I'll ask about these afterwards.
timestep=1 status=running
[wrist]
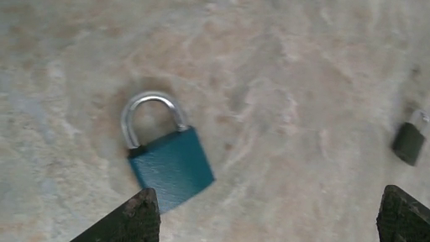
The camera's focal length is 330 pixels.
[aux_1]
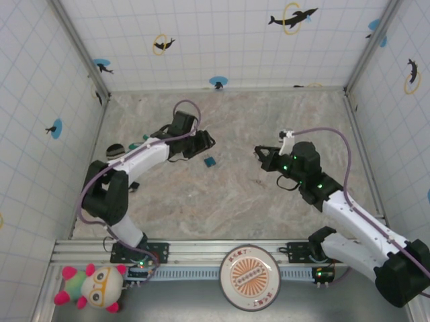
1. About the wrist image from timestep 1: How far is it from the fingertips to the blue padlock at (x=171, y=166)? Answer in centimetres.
~8.9 centimeters
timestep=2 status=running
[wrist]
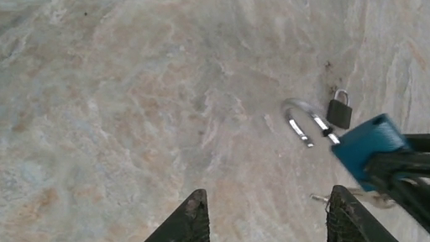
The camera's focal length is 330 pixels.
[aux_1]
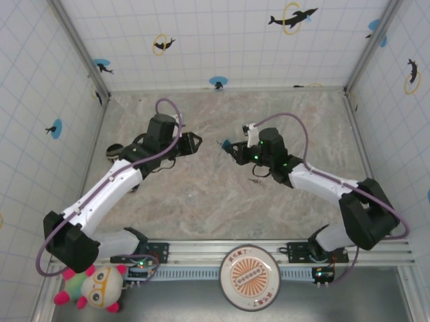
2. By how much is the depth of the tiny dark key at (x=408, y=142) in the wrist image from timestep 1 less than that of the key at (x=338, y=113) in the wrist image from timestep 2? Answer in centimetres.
11.8 centimeters
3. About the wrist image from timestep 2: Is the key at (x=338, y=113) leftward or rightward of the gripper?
right
